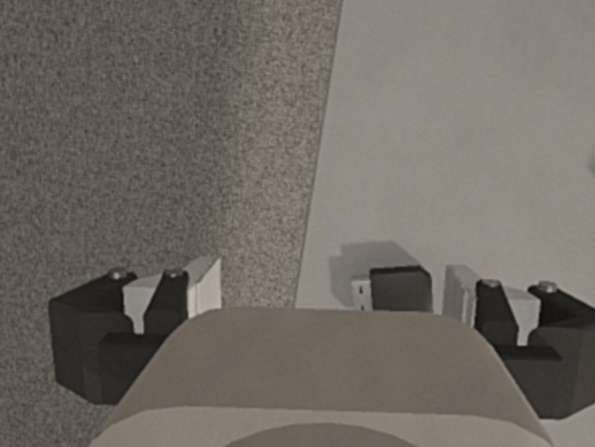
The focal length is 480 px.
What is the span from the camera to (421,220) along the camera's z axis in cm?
28.9

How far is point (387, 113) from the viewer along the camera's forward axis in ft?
0.91

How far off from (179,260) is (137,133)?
0.33 metres

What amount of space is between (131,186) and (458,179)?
1.05 meters

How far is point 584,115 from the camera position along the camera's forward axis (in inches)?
10.27

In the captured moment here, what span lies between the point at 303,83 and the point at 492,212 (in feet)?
2.84

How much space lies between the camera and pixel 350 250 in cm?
30.1

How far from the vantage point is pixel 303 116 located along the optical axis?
110.3 cm

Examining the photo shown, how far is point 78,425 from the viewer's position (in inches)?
55.60

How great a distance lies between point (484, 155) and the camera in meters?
0.27

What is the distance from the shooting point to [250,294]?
123.8cm

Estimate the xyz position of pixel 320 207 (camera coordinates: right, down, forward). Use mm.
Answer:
(14, -10, 296)

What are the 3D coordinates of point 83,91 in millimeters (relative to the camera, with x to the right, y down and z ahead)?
(-500, -310, 1158)

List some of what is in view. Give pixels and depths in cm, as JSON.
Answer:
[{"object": "plug", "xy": [394, 289], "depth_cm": 29.2}]
